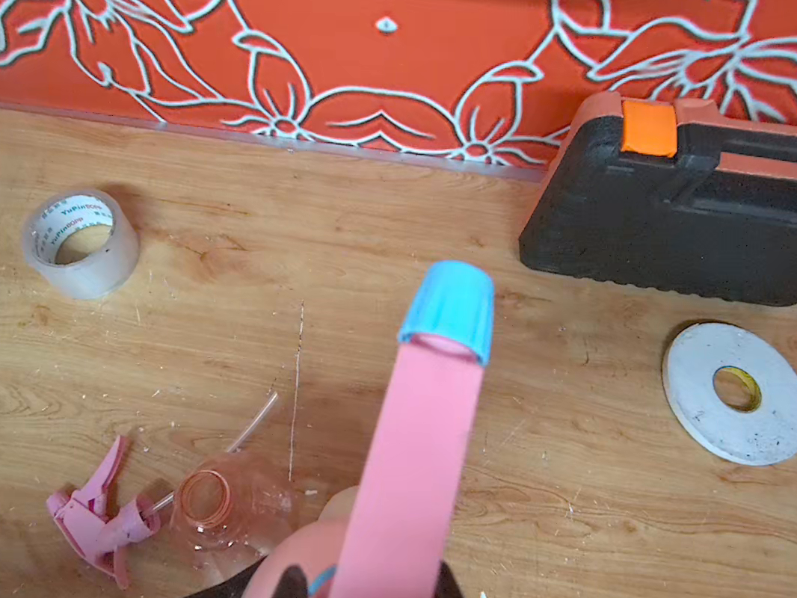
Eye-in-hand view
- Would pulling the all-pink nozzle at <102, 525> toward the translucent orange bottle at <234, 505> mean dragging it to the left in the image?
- no
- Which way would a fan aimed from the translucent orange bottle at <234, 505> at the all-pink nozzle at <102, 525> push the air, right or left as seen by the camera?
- left
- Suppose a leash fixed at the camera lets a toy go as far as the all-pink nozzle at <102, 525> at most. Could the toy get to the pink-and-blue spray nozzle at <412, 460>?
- yes
